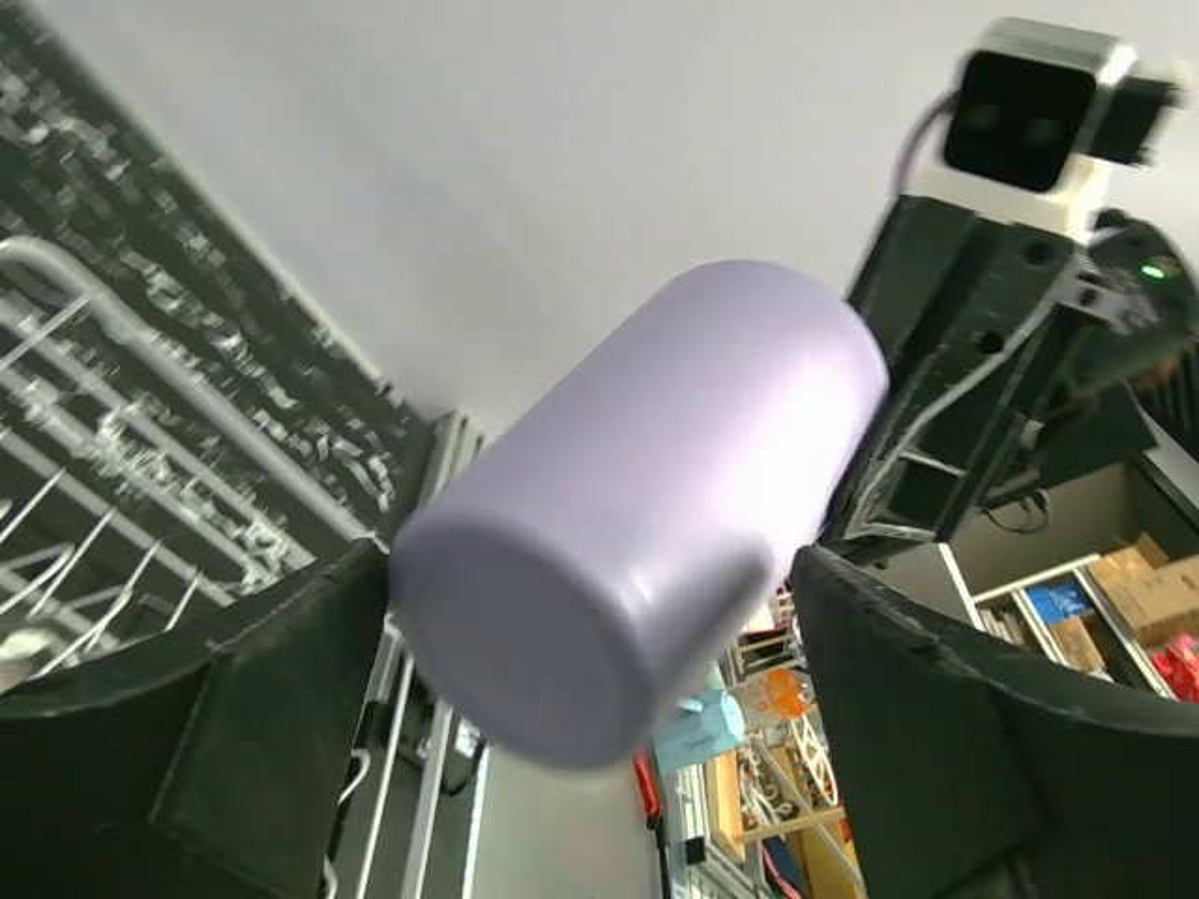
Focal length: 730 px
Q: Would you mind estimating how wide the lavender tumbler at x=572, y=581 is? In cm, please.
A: 6.2 centimetres
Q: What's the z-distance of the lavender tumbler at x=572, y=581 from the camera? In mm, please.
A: 123 millimetres
